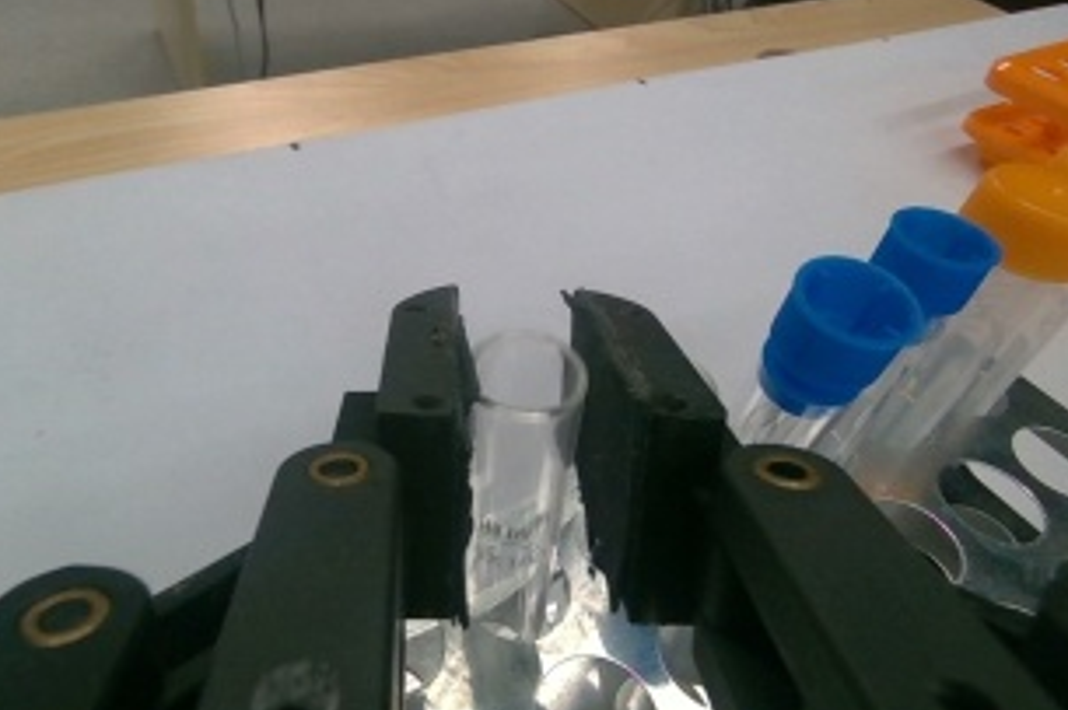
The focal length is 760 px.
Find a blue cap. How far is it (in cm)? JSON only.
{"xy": [849, 320], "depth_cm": 10.2}
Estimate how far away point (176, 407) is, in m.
0.23
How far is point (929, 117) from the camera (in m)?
0.42
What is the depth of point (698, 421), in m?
0.08
